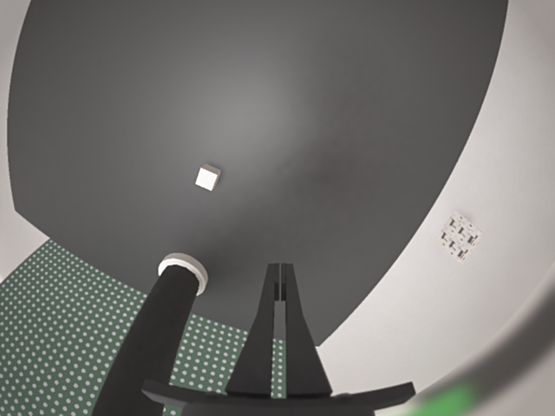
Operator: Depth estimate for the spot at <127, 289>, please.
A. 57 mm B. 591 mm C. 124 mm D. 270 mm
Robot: B.
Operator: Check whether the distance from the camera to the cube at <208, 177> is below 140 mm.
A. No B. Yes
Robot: A.
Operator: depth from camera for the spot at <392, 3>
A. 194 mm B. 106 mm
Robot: A.
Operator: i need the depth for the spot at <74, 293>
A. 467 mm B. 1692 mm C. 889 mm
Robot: A.
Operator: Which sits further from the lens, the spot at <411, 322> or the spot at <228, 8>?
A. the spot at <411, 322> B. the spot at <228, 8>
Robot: A.
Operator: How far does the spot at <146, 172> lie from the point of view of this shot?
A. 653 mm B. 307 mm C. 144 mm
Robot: B.
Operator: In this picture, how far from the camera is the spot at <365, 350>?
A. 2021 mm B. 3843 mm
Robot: A.
